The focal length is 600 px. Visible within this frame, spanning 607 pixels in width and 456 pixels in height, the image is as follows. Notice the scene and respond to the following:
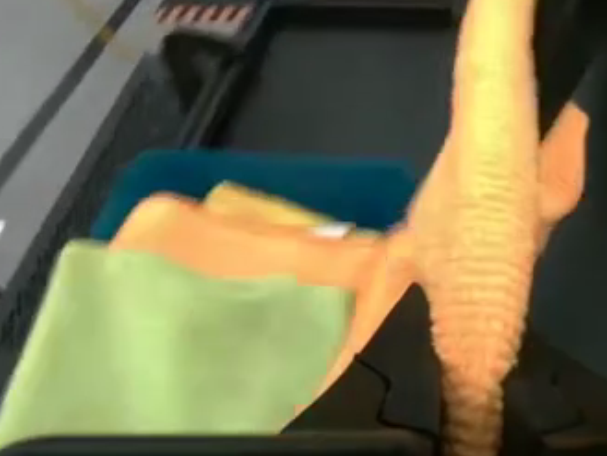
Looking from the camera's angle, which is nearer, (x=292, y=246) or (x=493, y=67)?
(x=493, y=67)

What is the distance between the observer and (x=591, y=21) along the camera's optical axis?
0.15 m

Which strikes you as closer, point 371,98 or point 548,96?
point 548,96

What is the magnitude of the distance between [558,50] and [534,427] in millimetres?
112

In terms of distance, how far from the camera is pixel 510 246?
0.279 feet

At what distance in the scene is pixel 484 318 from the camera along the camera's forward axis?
79 millimetres

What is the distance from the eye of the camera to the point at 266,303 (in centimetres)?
31.4

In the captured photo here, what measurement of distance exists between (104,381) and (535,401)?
0.27m

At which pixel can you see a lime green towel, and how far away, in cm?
(174, 342), 31.1 cm

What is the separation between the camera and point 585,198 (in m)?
0.37

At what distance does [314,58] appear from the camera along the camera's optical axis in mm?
509

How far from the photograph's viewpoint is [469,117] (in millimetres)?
103

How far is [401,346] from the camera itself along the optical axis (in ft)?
0.26

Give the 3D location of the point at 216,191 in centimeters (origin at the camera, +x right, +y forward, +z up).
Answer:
(-5.2, 38.4, 2.3)

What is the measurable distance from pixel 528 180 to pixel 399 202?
26.5cm

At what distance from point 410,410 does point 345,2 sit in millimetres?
532

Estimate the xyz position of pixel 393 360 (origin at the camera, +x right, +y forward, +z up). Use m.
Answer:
(0.011, 0.074, -0.016)

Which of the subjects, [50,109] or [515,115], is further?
[50,109]
